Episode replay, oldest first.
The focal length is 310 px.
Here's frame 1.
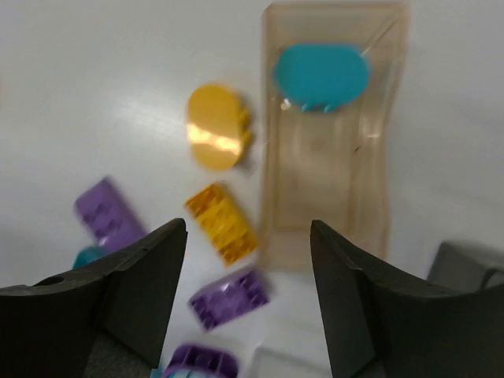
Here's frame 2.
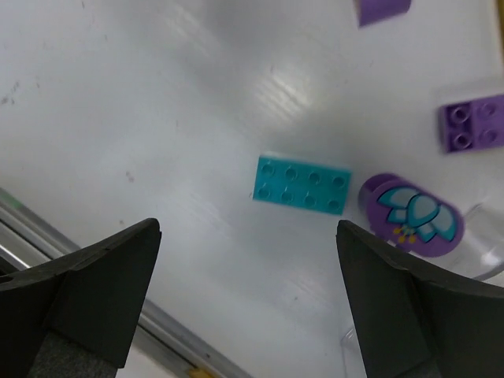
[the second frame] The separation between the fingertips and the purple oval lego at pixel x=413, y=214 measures 111mm.
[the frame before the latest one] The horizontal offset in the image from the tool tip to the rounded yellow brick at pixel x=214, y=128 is 27mm left.
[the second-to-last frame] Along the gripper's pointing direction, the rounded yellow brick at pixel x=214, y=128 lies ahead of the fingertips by 93mm.
